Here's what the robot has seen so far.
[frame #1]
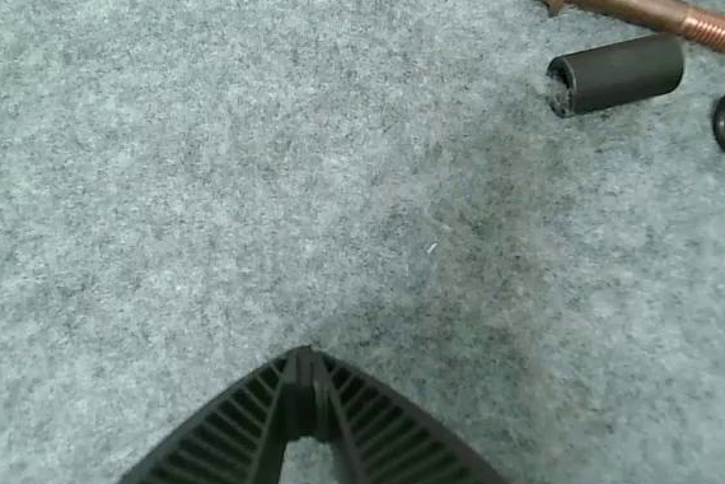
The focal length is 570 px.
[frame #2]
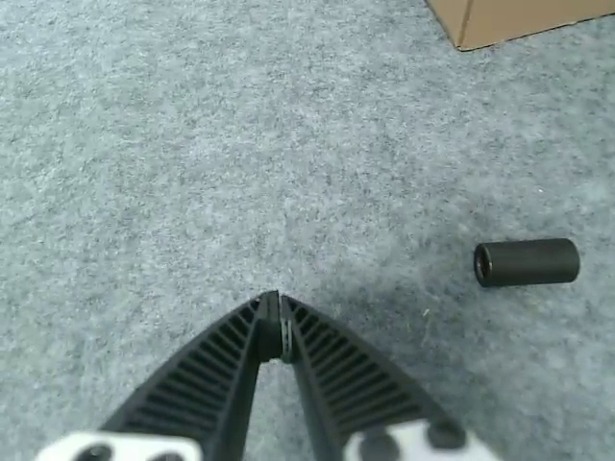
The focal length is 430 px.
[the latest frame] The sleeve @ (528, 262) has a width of 0.7 in.
